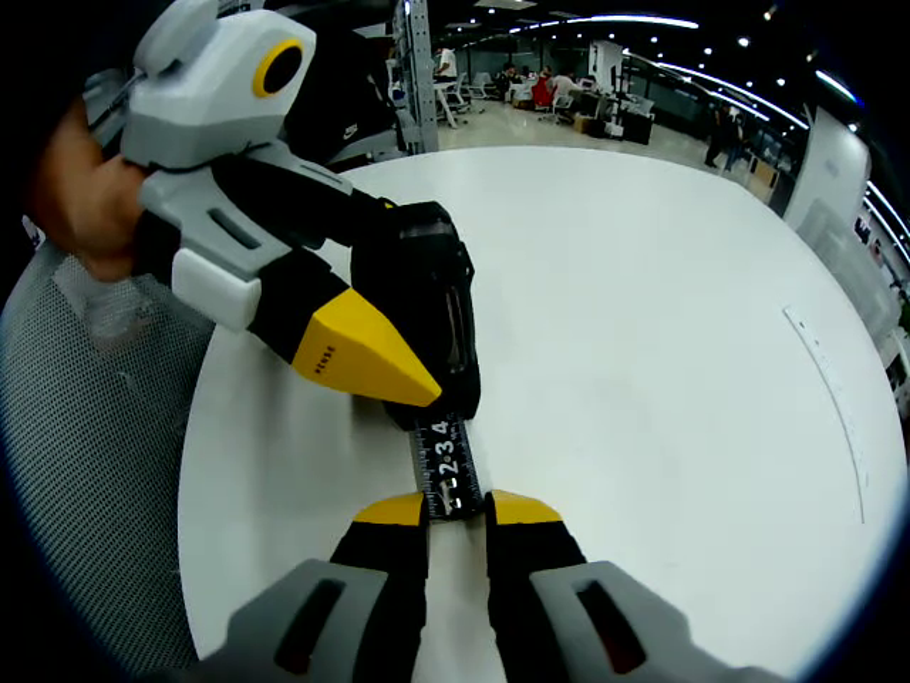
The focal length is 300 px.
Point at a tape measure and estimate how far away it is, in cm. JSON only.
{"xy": [447, 475], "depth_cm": 11.9}
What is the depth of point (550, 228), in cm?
25.0
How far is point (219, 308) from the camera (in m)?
0.070
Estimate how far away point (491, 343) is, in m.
0.174
